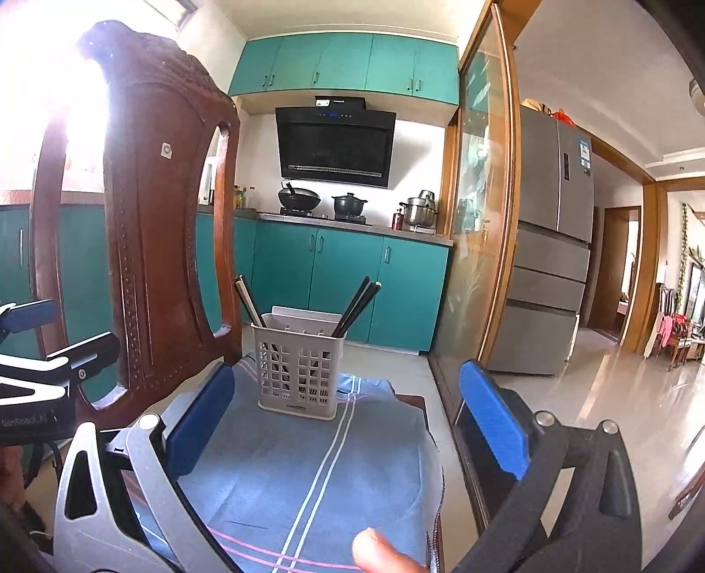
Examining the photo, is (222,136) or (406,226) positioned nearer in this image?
(222,136)

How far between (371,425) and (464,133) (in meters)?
1.891

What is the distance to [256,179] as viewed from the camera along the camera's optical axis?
7.086 feet

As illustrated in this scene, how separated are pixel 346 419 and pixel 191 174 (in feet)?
1.616

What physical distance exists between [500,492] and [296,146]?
2410 mm

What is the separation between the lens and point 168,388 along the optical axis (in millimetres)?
309

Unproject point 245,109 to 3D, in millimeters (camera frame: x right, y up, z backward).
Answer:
(-933, 1588, -1924)

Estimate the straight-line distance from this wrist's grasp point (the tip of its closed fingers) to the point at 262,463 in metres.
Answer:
0.281

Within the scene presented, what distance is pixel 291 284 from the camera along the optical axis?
1.790 m

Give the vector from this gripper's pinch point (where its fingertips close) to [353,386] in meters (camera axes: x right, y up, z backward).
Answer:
(0.006, -0.158, -0.372)

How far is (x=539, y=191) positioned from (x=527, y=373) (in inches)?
49.37

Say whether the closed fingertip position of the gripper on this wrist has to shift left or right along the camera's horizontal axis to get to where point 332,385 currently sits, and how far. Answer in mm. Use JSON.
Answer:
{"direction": "left", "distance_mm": 28}

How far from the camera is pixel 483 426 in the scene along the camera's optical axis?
0.277ft

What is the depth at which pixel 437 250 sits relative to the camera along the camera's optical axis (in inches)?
64.83

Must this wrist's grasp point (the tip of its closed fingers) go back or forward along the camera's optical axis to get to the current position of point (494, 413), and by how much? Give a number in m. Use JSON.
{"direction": "back", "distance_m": 0.050}

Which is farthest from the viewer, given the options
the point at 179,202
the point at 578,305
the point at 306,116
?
the point at 306,116

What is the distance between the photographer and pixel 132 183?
255 millimetres

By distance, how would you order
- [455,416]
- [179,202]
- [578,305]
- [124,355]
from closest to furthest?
[124,355], [179,202], [455,416], [578,305]

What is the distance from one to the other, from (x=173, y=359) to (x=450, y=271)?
1600 millimetres

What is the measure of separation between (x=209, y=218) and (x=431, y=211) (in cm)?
155.2

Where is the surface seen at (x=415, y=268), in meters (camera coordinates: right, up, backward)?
(0.421, 0.114, -1.682)

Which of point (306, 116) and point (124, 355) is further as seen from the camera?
point (306, 116)

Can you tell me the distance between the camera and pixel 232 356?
0.505 metres

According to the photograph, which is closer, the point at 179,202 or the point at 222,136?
the point at 179,202

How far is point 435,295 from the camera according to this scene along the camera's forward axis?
1.694 m

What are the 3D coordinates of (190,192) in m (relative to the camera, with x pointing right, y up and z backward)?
(-0.270, 0.160, -0.384)

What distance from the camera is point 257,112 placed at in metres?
1.998
